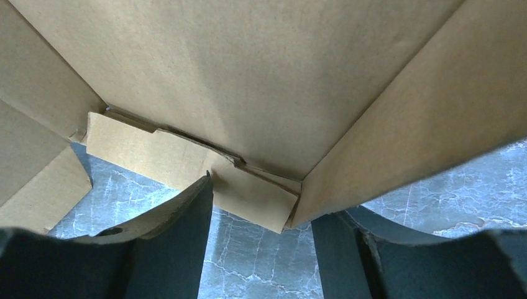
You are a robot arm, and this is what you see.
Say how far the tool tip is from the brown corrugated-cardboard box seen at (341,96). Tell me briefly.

Around 0.082 m, I'd say.

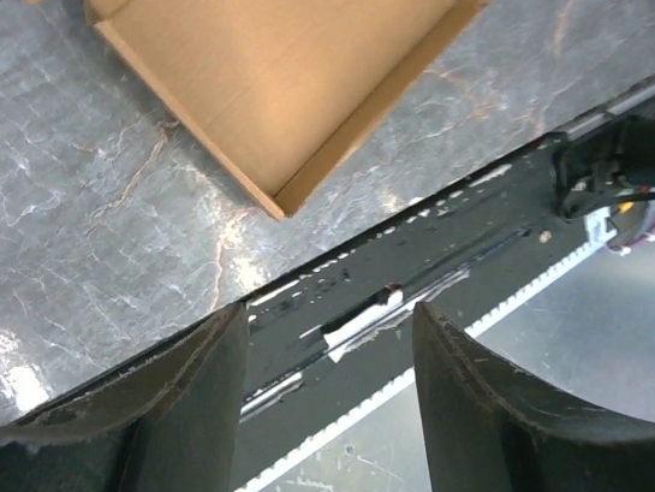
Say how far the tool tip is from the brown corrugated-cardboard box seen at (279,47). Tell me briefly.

Around 0.205 m, I'd say.

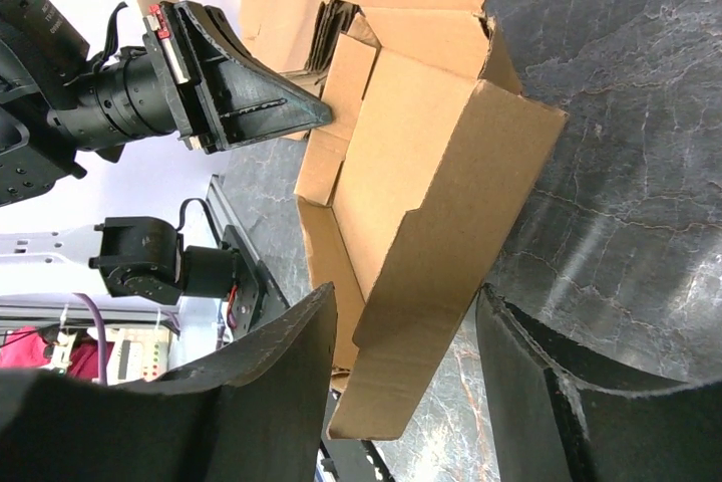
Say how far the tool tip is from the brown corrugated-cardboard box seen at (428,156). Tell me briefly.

Around 0.079 m, I'd say.

